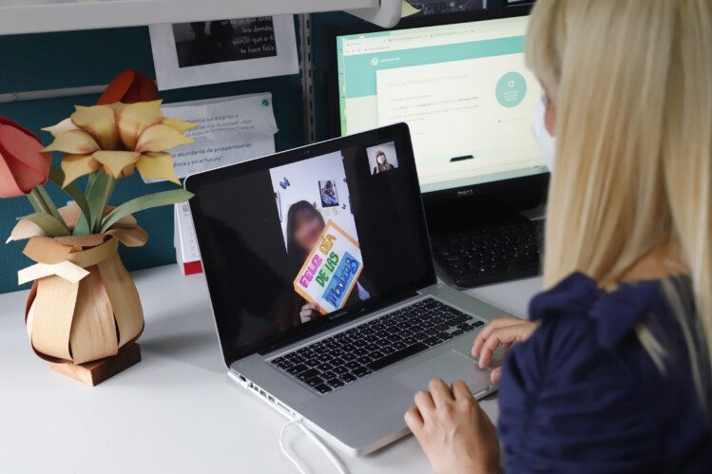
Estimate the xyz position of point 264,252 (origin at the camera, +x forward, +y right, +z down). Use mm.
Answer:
(1072, -116, 19)

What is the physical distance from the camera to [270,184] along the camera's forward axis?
1.08m

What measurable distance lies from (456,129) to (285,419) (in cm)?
59

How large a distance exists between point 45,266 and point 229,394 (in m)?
0.27

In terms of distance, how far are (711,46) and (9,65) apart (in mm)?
918

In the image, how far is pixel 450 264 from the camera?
128 centimetres

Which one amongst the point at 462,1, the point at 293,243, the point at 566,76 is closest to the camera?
the point at 566,76

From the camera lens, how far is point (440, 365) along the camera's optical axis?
1031 mm

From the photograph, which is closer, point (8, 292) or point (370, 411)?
point (370, 411)

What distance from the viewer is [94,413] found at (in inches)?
38.1

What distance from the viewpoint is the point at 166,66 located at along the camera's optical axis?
1.24 m

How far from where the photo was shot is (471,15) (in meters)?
1.29

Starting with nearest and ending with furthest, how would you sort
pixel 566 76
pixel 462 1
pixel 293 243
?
pixel 566 76 < pixel 293 243 < pixel 462 1

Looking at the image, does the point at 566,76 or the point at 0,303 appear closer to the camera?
the point at 566,76

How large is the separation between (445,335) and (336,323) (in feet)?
0.47

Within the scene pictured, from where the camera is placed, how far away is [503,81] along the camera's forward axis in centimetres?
134

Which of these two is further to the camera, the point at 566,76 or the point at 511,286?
the point at 511,286

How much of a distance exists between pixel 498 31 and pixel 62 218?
2.33 feet

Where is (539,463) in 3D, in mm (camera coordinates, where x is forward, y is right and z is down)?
(705, 154, 189)

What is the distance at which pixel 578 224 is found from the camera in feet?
2.42

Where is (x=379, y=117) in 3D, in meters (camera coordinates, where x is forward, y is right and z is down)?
(1.28, 0.04, -0.18)

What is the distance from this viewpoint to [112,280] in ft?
3.42

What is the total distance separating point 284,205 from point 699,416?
587mm
